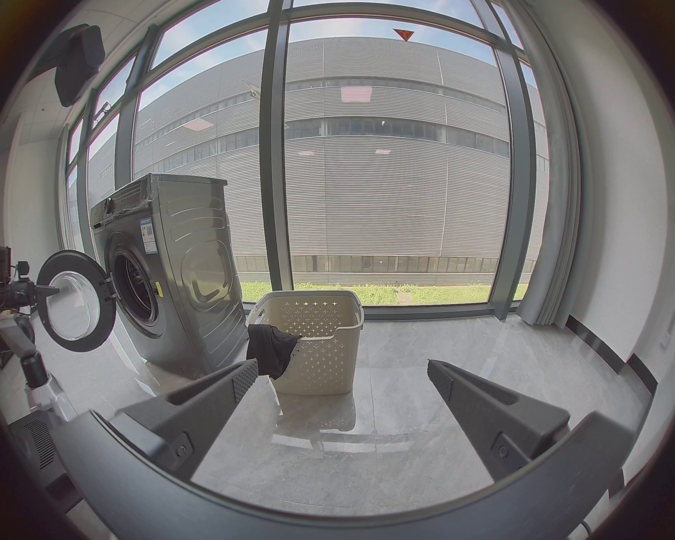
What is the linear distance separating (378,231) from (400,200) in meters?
0.21

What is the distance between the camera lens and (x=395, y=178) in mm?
875

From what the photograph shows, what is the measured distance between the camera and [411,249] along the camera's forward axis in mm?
1008

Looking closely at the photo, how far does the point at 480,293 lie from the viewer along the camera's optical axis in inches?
42.95

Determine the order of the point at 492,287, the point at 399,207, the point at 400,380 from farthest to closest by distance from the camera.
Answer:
the point at 492,287 > the point at 399,207 > the point at 400,380

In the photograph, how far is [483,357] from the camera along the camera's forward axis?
0.72m

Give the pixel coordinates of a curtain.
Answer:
(554, 231)

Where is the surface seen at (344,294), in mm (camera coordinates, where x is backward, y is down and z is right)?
(-741, 101, 24)

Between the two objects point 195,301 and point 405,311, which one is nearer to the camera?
point 195,301

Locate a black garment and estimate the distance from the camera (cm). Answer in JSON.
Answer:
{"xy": [269, 348], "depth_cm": 48.1}

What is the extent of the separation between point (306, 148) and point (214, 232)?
61.8 cm

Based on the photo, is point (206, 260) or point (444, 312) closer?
point (206, 260)

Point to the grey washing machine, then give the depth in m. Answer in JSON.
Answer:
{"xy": [189, 268], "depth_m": 0.532}

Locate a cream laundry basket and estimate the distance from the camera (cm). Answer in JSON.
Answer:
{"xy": [338, 309], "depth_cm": 76.4}

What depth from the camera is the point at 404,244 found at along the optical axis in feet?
3.28

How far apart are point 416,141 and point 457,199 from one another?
0.40 meters

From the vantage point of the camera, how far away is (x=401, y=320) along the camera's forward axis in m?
1.11

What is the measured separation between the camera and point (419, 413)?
1.728ft

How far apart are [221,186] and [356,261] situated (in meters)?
0.79

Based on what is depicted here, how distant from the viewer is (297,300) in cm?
75.3

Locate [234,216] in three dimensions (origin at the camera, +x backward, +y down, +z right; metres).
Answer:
(-0.988, -0.323, -0.626)
